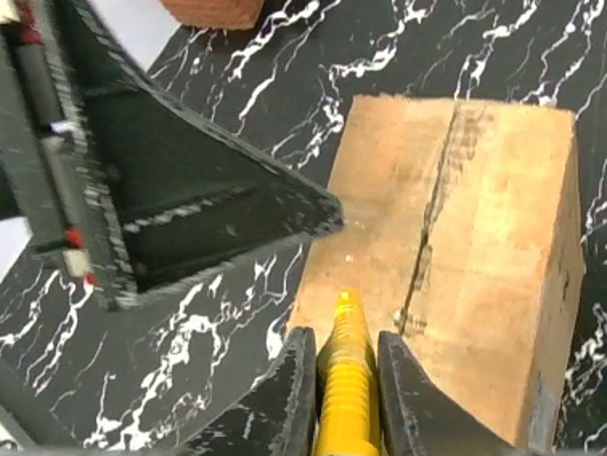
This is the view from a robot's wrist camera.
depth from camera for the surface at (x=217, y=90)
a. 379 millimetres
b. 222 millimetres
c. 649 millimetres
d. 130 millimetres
c
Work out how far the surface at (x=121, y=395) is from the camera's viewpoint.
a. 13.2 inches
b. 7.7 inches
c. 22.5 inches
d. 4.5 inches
c
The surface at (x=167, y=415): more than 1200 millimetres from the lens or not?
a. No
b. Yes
a
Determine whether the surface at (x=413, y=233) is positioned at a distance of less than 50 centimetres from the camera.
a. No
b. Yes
b
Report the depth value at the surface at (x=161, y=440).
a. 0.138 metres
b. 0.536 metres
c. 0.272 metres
b
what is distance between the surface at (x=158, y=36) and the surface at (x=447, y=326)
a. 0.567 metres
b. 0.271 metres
a
